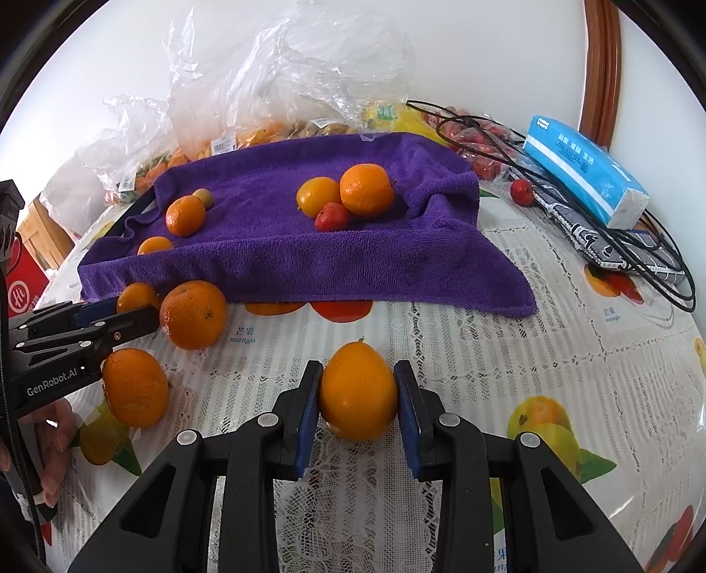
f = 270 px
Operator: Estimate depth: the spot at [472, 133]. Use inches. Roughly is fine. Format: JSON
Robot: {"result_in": 10}
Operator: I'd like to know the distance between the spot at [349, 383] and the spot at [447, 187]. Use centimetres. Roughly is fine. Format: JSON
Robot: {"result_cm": 14}
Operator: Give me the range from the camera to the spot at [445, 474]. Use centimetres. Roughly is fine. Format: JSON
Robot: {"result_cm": 6}
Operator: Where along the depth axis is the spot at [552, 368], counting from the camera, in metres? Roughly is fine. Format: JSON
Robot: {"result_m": 0.12}
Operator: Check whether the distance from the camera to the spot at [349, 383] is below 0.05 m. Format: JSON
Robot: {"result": false}
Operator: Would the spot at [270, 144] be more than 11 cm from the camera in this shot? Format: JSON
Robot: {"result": true}
